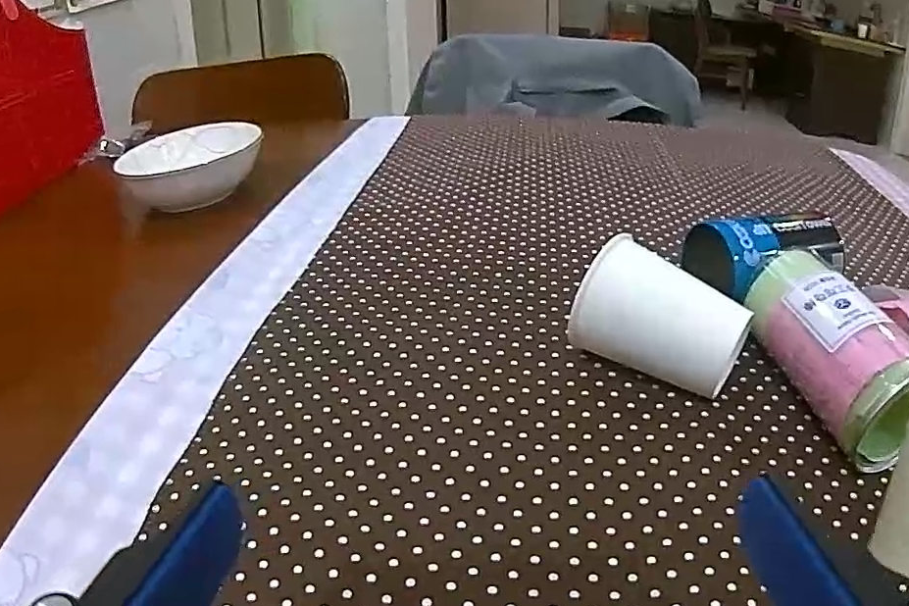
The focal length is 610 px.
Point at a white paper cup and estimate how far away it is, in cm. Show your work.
Position in the image: (654, 328)
Endpoints: (580, 282), (739, 352)
Span in pixels = √((739 − 580)² + (352 − 282)²) = 174 px
Actual span ≈ 9.1 cm
Distance = focal length × actual span / span in pixels = 610 × 9.1 / 174 = 31.9 cm
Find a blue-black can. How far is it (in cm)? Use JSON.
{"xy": [761, 248], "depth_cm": 35.4}
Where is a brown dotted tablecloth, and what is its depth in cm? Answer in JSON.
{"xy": [442, 399], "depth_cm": 32.1}
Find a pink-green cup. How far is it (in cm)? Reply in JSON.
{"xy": [840, 357], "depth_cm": 26.6}
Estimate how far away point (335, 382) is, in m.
0.33
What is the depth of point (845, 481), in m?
0.26
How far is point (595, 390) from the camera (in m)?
0.33
